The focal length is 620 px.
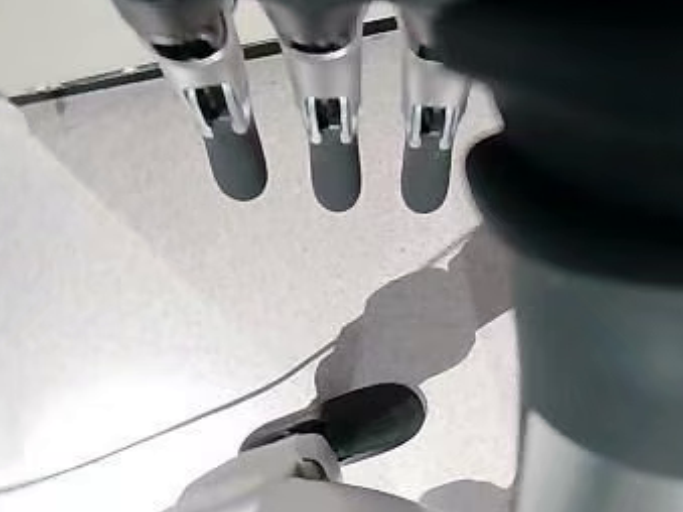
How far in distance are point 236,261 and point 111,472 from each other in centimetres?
25.4

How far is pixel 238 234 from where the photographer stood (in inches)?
27.03

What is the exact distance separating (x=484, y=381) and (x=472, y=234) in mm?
164

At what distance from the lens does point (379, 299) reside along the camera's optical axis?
26.70 inches

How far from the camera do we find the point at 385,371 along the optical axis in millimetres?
664

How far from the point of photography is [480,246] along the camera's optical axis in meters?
0.688

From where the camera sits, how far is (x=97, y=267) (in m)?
0.625

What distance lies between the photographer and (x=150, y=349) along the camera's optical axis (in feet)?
2.003

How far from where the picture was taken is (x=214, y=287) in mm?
680

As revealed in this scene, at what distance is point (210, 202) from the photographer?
0.688 metres

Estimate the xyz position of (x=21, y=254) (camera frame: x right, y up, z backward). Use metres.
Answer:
(-0.313, -0.004, -0.630)

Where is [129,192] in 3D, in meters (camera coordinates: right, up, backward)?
(-0.223, 0.062, -0.687)

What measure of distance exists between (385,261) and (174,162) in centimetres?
24.7

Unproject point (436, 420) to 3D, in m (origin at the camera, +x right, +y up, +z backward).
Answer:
(0.105, -0.182, -0.657)

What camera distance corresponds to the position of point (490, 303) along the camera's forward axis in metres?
0.677

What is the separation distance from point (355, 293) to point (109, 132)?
1.001ft
